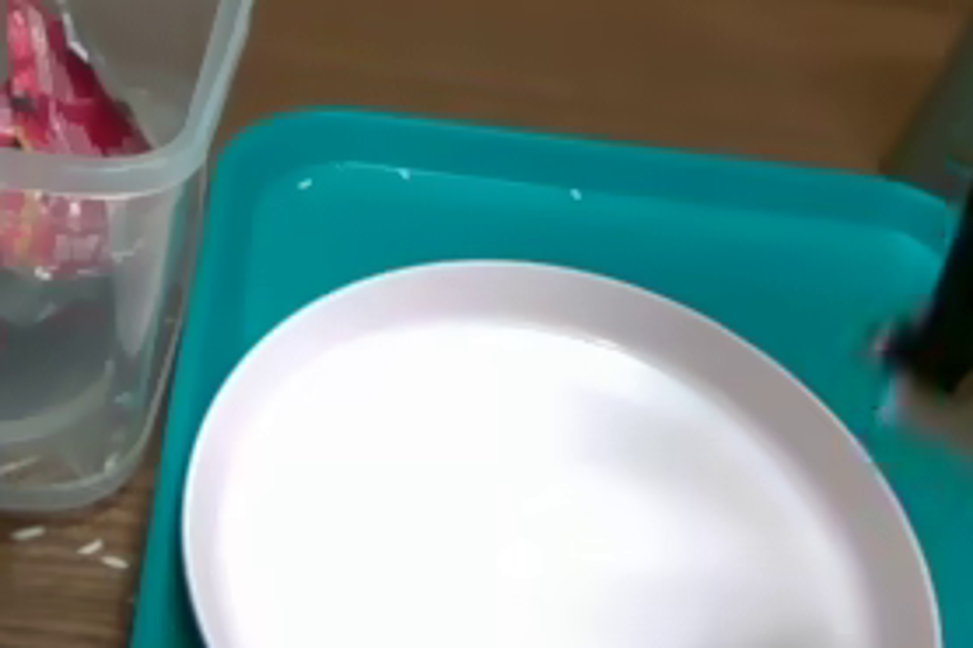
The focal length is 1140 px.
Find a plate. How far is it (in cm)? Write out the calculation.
Location: (561, 586)
Edges: (183, 546), (915, 540)
Apparent size = √((915 − 183)² + (546 − 540)²) = 732 px
Actual size ≈ 18.5 cm
Distance from the camera = focal length × actual size / apparent size = 1140 × 18.5 / 732 = 28.8 cm
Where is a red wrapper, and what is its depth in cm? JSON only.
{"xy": [26, 232], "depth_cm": 22.4}
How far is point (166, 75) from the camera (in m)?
0.392
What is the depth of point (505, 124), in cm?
46.5
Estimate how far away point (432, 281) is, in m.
0.338
